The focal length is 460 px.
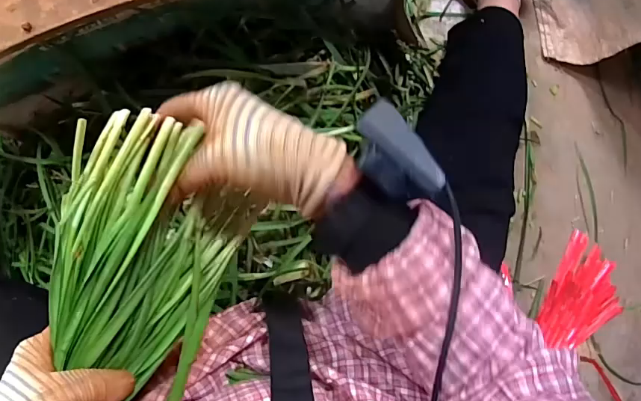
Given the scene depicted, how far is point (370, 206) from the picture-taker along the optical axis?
11.90 inches

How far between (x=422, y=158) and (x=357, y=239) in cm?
7.2

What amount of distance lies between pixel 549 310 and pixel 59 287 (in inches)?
27.36

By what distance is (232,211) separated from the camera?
357 mm

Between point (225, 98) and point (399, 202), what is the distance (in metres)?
0.136

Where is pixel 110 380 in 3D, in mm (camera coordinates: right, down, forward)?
(-140, 122, 270)

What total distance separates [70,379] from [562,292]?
70.2 centimetres

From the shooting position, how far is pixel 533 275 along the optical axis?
72.0cm

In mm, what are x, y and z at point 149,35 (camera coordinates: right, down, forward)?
(-192, -209, 510)

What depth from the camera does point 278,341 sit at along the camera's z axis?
37.2cm

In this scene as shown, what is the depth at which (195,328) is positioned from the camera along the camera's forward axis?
1.036 ft

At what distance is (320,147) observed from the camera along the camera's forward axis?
0.985 ft

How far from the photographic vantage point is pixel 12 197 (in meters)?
0.607

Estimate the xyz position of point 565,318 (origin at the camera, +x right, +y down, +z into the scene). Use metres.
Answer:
(0.418, 0.160, 0.665)

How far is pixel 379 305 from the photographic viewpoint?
0.975 ft

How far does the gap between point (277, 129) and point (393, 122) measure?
7.6 centimetres

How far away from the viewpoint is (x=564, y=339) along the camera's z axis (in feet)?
2.194
